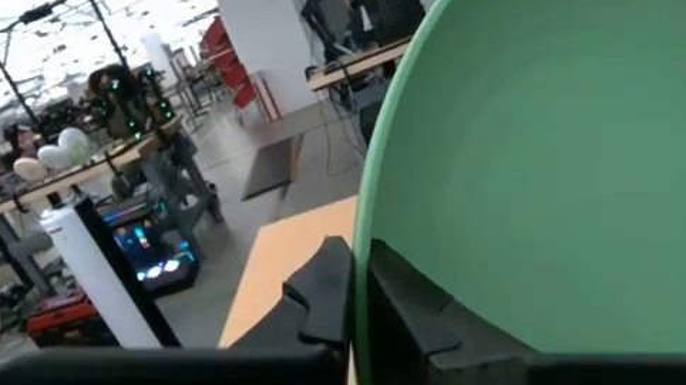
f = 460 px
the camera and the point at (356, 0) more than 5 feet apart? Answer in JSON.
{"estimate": true}
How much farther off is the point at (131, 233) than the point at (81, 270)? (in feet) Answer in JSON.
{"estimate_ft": 4.0}
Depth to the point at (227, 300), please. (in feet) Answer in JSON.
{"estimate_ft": 8.0}
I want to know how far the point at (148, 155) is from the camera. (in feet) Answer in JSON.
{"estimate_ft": 9.3}
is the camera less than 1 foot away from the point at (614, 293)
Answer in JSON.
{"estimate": true}
